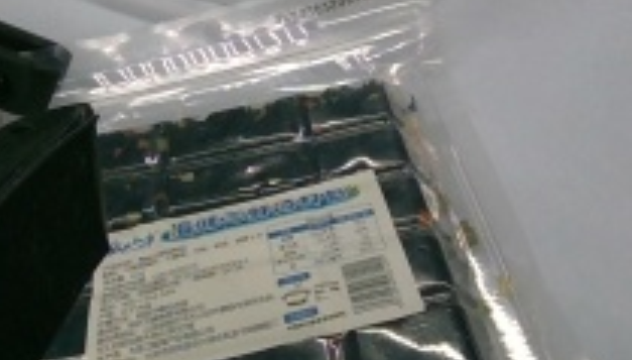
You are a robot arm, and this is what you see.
Q1. What is the depth value of the labelled bag seen at [255, 258] (cm)? A rough figure will do.
A1. approximately 20cm

Q2. Depth of the surface at [388, 52] from the viewer (cm)? A rough figure will do.
A2. approximately 30cm

Q3. The surface at [176, 243] is how far from the labelled bag seen at [255, 258] (cm)? A rough figure will do.
A3. approximately 3cm

Q4. If I'm looking through this camera, how far away is the surface at [207, 352] (cm)? A rough figure will do.
A4. approximately 18cm

Q5. Does the surface at [412, 52] appear closer to the camera than the surface at [176, 243] in this picture?
A5. no

Q6. Between the surface at [25, 249] and the surface at [600, 92], what's closest to the camera?
A6. the surface at [25, 249]

Q7. Determine whether the surface at [222, 355] is positioned at a distance of less than 30cm from the camera.
A7. yes

